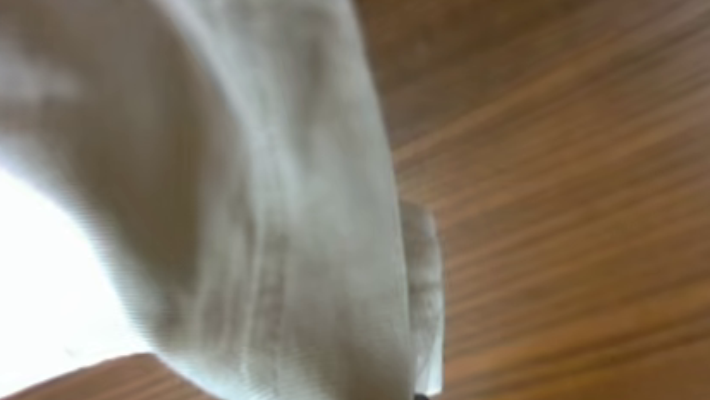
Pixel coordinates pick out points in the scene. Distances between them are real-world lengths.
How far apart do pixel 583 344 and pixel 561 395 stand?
1.48 inches

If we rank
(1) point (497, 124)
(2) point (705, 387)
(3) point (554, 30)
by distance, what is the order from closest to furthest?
1. (3) point (554, 30)
2. (1) point (497, 124)
3. (2) point (705, 387)

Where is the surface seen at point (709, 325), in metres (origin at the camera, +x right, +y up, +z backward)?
(0.145, -0.051, -0.218)

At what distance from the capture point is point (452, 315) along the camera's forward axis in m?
0.235

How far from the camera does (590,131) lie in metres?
0.177

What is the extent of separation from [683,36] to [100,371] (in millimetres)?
300

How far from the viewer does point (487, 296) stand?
22.6 cm

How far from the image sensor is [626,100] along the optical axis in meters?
0.169

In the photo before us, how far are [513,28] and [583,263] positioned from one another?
0.097 meters

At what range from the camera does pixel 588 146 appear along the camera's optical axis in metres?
0.180

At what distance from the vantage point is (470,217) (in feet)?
0.668

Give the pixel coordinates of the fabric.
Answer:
[220,165]

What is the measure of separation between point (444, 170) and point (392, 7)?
5.9 cm

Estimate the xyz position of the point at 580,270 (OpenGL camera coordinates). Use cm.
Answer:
(8.8, -2.7, -21.1)

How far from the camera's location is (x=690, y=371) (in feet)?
0.771

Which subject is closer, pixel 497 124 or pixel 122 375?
pixel 497 124

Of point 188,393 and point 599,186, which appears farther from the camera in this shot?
point 188,393

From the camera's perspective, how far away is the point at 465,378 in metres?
0.259
